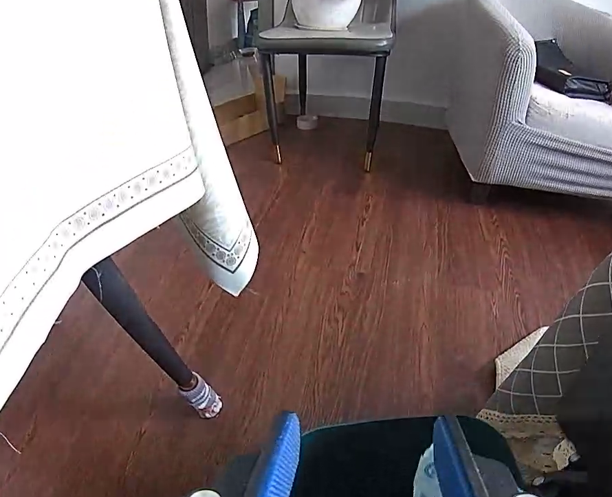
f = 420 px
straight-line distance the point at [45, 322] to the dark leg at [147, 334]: 277 millimeters
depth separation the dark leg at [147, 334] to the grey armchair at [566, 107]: 389 millimeters
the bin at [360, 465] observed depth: 410 millimeters
